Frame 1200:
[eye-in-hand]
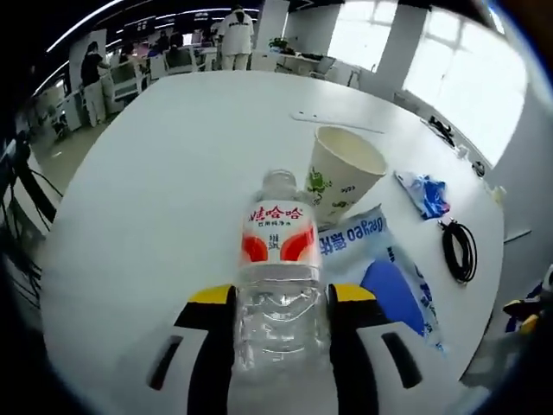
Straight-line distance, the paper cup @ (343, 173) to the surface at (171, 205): 17.2cm.
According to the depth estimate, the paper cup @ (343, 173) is 13.8cm from the camera.
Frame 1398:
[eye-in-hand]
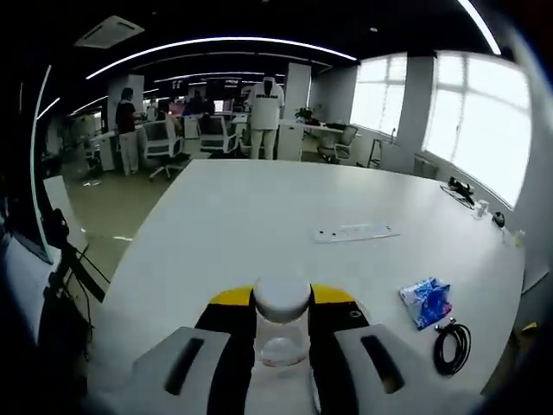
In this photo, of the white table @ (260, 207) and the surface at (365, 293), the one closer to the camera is the surface at (365, 293).
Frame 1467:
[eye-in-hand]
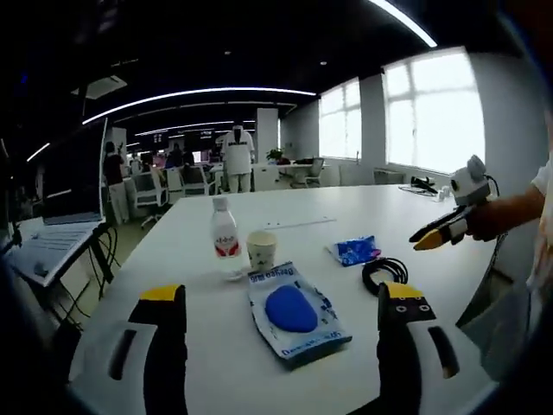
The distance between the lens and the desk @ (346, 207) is 83.3cm.
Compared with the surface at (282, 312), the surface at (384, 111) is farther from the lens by 222.0cm.
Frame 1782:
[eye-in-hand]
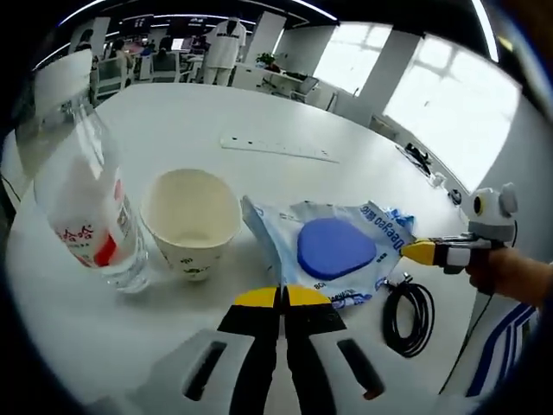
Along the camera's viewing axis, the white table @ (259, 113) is 51.0cm out.
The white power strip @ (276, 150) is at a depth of 36.7cm.
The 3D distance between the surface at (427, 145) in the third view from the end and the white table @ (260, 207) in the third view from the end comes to 294.5cm.
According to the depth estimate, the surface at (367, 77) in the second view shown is 315.6cm from the camera.
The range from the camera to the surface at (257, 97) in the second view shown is 220.7cm.
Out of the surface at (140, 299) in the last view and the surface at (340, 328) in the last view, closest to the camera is the surface at (340, 328) in the last view.
